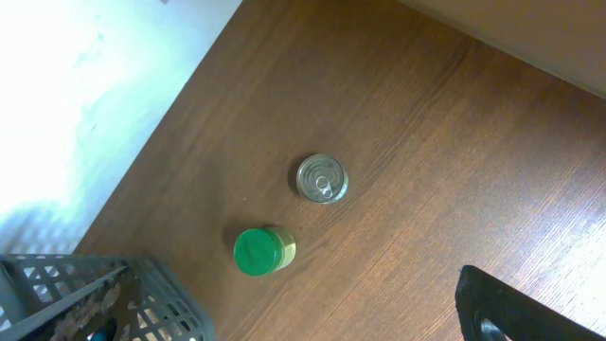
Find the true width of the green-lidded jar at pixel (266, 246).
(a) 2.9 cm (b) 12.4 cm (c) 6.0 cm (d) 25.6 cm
c
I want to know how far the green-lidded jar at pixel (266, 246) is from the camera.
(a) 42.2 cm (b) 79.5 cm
a
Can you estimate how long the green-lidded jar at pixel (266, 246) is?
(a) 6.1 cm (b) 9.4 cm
b
